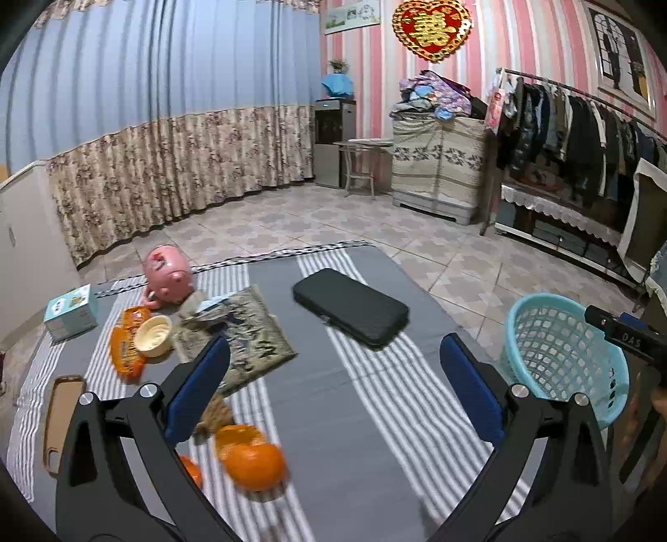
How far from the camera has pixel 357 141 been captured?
6.932 feet

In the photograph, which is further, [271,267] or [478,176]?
[478,176]

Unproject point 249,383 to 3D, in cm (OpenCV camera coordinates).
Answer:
(-8.7, 12.3, 23.8)

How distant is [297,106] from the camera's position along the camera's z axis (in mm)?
2502

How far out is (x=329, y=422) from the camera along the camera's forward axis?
20.3cm

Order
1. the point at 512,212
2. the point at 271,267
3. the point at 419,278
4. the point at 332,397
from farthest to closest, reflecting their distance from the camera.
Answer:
the point at 512,212 > the point at 419,278 > the point at 271,267 > the point at 332,397

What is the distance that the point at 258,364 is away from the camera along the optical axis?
0.245 m

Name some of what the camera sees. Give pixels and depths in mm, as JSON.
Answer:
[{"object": "striped bed", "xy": [333, 417], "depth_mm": 208}, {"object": "pink piggy bank", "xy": [168, 274], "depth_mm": 316}, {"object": "orange wrapper", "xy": [124, 346], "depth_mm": 248}, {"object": "black case", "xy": [350, 306], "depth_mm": 325}]

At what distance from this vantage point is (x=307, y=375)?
250mm

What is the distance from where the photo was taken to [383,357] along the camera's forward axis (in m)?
0.270

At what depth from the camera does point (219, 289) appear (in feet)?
1.242

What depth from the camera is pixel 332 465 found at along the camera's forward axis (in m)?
0.165

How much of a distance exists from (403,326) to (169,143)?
2336 millimetres

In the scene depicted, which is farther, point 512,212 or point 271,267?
point 512,212

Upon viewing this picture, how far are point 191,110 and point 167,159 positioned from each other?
495 mm

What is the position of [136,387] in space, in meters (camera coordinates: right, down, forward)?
(-0.227, 0.141, 0.206)

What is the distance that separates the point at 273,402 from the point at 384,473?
0.124 meters

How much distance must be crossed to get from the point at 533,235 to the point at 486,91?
1.322 metres
